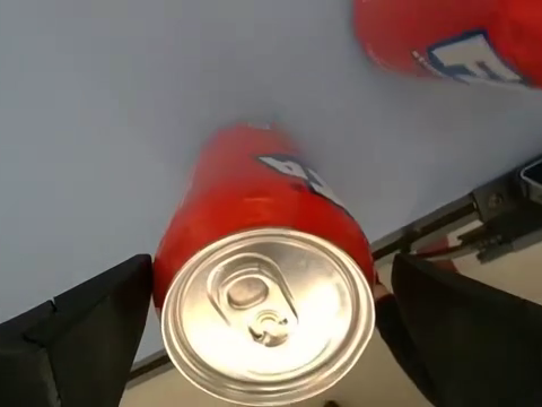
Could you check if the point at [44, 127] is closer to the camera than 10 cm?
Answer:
No
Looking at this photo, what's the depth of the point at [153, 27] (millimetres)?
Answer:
Around 167 mm
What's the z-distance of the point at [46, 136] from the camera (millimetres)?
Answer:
Around 179 mm
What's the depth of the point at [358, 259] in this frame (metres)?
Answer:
Around 0.09 m
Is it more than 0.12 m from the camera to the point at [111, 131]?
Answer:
Yes
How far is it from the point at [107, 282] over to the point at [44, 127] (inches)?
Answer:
Around 5 in
